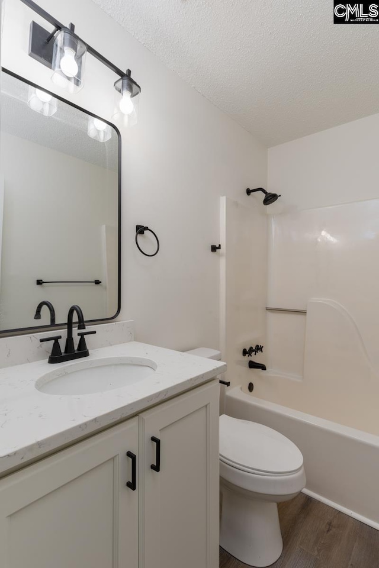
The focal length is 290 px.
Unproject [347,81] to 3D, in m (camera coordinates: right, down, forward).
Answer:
(0.97, -1.24, 1.75)

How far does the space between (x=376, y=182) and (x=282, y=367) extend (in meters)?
1.64

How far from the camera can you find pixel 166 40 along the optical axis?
1.47m

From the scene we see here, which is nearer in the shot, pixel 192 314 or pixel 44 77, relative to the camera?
pixel 44 77

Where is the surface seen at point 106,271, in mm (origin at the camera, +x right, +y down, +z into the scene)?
(-386, -57, 1334)

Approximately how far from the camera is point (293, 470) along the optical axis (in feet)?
3.92

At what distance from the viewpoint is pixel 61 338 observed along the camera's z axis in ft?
3.75

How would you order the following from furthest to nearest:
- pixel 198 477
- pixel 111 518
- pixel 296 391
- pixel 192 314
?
pixel 296 391 > pixel 192 314 > pixel 198 477 > pixel 111 518

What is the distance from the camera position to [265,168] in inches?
103

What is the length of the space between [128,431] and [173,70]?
188 cm

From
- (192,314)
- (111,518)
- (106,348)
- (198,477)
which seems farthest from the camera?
(192,314)

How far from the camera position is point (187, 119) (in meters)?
1.78

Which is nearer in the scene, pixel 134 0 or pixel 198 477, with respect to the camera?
pixel 198 477

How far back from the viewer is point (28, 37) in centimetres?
106

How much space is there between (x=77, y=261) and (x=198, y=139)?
118 centimetres

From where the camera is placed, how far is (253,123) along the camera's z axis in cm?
222

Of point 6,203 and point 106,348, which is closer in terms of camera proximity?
point 6,203

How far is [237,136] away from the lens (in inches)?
87.4

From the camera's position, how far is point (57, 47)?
1057mm

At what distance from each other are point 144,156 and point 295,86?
3.65 feet

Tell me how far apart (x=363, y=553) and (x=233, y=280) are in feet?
5.18

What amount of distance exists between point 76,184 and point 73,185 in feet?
0.06

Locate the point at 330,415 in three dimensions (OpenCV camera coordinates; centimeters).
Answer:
(105, 98, 213)
